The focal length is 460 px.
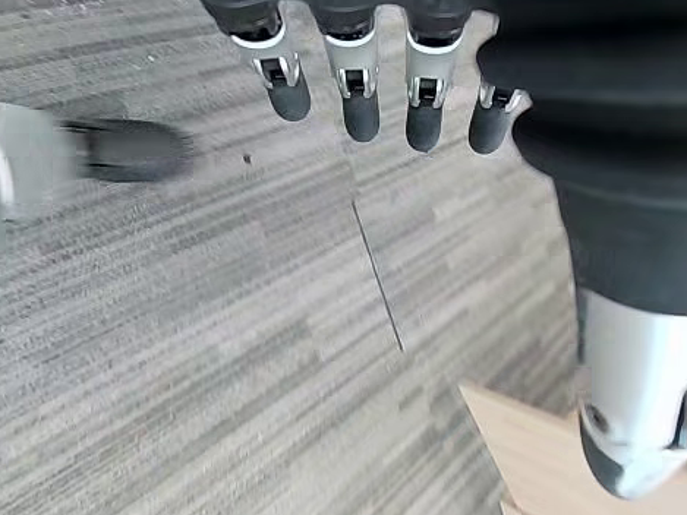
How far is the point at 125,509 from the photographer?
1.910ft

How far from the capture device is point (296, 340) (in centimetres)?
69.7

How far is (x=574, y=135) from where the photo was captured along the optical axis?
5.6 centimetres

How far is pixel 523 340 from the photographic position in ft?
3.396

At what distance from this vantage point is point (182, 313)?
605 mm

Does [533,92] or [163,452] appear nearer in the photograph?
[533,92]

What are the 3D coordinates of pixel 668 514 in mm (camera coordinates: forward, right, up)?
(606, 459, -364)

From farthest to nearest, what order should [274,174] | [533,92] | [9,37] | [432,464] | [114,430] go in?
[432,464], [274,174], [114,430], [9,37], [533,92]

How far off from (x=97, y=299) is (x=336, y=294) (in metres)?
0.319

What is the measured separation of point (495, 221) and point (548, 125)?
3.060 ft

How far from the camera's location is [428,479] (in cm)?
87.7

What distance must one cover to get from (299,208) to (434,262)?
0.297m

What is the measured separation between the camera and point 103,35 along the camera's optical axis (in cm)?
53.9

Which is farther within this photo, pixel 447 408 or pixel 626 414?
pixel 447 408

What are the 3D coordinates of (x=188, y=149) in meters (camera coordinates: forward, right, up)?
(0.595, -0.191, 0.135)

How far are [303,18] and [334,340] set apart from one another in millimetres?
482

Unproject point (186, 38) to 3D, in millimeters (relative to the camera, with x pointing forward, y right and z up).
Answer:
(585, -190, 269)

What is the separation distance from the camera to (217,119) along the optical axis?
0.612 metres

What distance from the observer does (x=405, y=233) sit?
31.50 inches

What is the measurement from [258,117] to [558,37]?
62.7cm

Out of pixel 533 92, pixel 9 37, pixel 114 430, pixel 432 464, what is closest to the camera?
pixel 533 92

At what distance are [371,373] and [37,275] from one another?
0.486 metres

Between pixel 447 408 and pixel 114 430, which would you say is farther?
pixel 447 408
